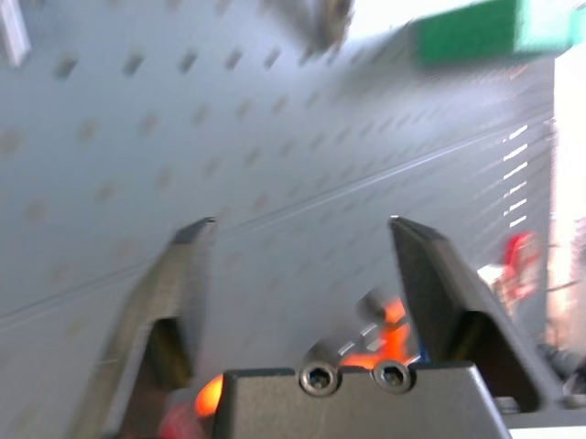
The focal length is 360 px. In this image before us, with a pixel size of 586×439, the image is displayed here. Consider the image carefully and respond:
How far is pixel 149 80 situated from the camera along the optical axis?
166 mm

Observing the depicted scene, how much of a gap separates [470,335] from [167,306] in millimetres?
73

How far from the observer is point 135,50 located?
0.161m

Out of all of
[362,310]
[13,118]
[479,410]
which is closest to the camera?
[479,410]

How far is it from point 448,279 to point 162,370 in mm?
75

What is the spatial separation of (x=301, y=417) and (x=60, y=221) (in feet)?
0.453

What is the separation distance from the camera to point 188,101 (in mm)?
179

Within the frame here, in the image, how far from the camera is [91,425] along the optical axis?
6.3 centimetres

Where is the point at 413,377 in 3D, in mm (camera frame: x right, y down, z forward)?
(22, 28, 65)

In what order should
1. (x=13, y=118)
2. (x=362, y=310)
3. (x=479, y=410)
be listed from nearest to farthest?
(x=479, y=410)
(x=13, y=118)
(x=362, y=310)

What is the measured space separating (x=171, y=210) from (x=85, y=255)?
1.69 inches

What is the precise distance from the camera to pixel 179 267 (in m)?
0.097

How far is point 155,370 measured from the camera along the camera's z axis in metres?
0.082

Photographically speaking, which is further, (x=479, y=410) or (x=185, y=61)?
(x=185, y=61)

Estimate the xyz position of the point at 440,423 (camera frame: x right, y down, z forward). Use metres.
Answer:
(0.024, 0.032, 0.058)

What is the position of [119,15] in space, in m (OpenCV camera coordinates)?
(-0.074, -0.088, 0.155)

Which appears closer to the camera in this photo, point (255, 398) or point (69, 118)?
point (255, 398)

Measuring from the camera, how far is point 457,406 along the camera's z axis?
2.37 inches

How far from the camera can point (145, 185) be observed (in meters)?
0.171

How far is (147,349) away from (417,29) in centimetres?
32.3

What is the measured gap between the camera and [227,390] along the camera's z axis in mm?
63

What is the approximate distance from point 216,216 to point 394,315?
174 mm

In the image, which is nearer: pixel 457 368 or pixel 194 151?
pixel 457 368
